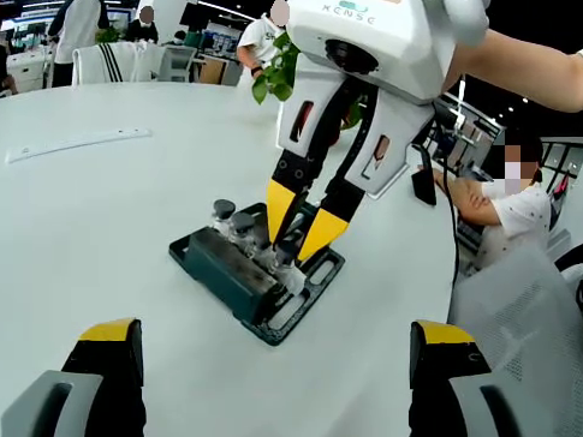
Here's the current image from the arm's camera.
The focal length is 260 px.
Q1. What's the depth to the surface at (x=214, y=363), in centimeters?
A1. approximately 15.4 centimeters

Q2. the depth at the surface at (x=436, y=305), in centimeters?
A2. approximately 29.4 centimeters

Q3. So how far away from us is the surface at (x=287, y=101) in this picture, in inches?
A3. approximately 6.0 inches

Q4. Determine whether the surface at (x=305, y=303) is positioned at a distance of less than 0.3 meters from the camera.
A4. yes

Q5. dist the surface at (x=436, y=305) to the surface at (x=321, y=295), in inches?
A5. approximately 7.1 inches

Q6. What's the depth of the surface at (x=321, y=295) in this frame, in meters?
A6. approximately 0.247 meters

